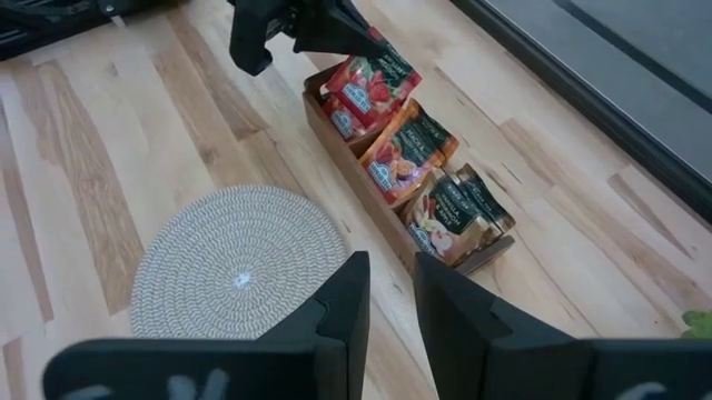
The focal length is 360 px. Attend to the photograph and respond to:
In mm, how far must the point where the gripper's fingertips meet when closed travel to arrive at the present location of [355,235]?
248

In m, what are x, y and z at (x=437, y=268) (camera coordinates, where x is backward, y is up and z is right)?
(-0.092, -0.017, 0.020)

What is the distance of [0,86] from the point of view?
447 millimetres

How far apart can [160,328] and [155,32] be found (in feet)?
1.312

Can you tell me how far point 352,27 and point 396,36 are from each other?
0.630ft

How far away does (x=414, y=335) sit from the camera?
31.5 centimetres

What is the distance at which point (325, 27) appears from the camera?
317 millimetres

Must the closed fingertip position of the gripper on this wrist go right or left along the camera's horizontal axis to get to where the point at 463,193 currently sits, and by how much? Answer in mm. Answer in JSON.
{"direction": "right", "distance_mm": 72}

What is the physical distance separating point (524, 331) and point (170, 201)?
0.386 metres

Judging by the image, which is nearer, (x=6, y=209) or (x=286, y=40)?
(x=6, y=209)

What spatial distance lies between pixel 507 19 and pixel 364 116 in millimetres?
274

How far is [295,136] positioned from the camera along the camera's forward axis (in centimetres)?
41.1

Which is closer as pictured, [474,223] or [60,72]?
[474,223]

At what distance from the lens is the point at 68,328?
31.8 centimetres

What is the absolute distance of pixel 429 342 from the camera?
3.53 inches

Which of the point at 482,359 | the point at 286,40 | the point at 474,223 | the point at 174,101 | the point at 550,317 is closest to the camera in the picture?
the point at 482,359

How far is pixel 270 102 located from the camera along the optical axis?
43.3 centimetres

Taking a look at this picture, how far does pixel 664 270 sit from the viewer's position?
33.8 centimetres

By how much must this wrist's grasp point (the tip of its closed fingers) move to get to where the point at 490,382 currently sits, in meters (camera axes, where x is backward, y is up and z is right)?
(0.051, -0.011, 0.011)

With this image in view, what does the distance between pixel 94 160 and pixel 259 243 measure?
22.4cm

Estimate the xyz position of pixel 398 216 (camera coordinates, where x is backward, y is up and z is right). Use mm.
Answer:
(-325, -12, 37)

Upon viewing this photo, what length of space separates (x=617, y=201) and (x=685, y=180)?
6.7 centimetres

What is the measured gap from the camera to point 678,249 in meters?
0.347

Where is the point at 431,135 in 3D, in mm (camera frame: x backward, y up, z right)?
(-322, 60, 66)

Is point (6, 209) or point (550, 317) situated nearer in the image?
point (550, 317)

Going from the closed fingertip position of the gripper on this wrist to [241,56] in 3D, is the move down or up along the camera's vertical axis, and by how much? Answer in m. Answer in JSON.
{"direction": "up", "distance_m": 0.132}

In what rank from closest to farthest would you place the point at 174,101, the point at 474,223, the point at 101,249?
the point at 474,223 → the point at 101,249 → the point at 174,101
